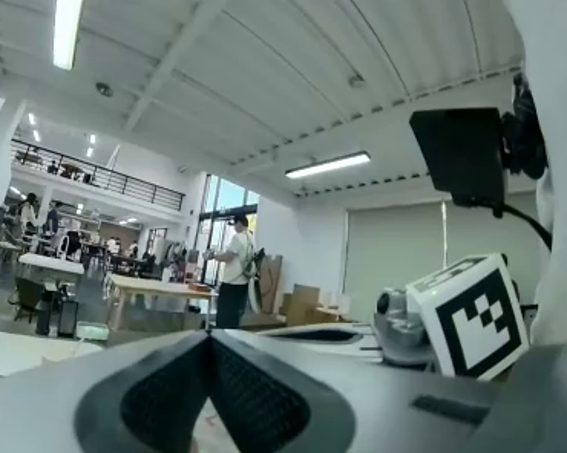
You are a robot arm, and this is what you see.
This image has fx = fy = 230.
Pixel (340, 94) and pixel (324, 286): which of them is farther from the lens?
pixel (324, 286)
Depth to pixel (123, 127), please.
2.14 meters
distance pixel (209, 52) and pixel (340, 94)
1.19 meters
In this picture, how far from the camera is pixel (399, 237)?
3.62 meters
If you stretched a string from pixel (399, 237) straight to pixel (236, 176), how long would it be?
2.65 meters
